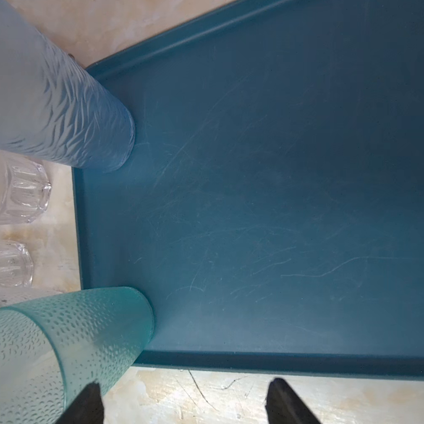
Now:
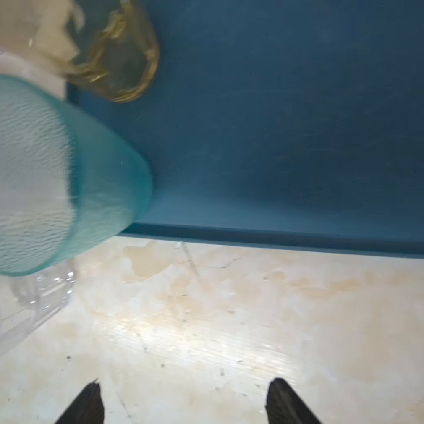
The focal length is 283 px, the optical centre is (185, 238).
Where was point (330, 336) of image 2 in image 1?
out of view
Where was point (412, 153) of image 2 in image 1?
[383, 270]
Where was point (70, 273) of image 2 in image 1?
hidden
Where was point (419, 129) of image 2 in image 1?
[384, 248]
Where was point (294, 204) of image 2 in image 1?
[279, 326]
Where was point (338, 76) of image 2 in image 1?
[297, 208]
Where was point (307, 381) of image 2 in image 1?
out of view
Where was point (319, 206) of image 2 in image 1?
[303, 327]
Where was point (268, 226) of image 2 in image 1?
[259, 348]
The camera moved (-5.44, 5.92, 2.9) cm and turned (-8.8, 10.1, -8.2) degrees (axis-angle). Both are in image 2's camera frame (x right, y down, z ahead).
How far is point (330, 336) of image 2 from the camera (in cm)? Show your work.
In image 1: out of view, so can't triangulate
Depth ~ 21.3 cm
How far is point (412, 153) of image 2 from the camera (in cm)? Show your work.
In image 1: (383, 270)
Lens distortion: small, but non-square pixels can throw off triangulation
Depth ~ 19.0 cm
